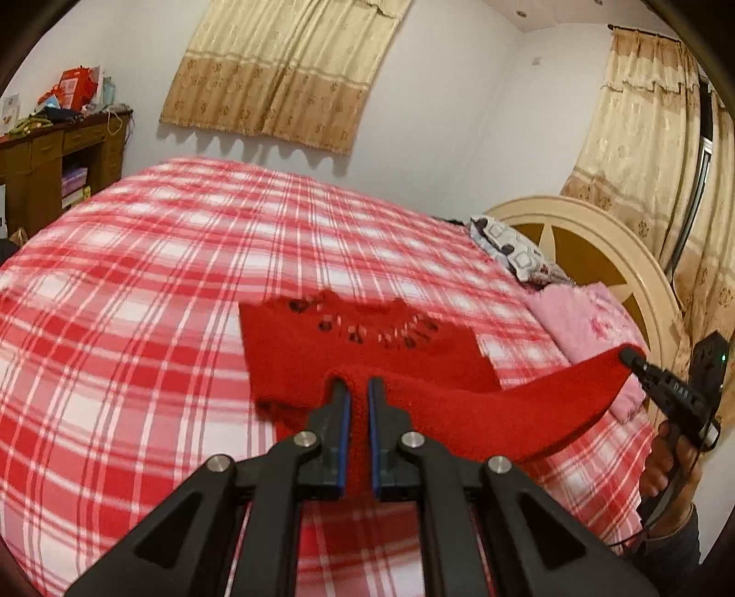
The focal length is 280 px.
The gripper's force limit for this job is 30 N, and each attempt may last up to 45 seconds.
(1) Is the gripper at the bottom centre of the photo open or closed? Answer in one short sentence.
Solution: It is nearly closed, with only a narrow gap between its fingertips.
(2) The red plaid bed near x=161, y=275 or the spot at x=363, y=75: which one is farther away from the camera? Reply in plain English.
Solution: Between the red plaid bed near x=161, y=275 and the spot at x=363, y=75, the greater distance from the camera belongs to the spot at x=363, y=75.
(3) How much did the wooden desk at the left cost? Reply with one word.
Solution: Unknown
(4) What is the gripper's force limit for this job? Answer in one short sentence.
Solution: The gripper's force limit is 30 N.
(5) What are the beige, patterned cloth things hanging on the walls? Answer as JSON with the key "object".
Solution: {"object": "curtains"}
(6) distance from camera to the spot at x=459, y=209? (Unit: feet) Reply in plain English.
Solution: From the lens, the spot at x=459, y=209 is about 6.7 feet away.
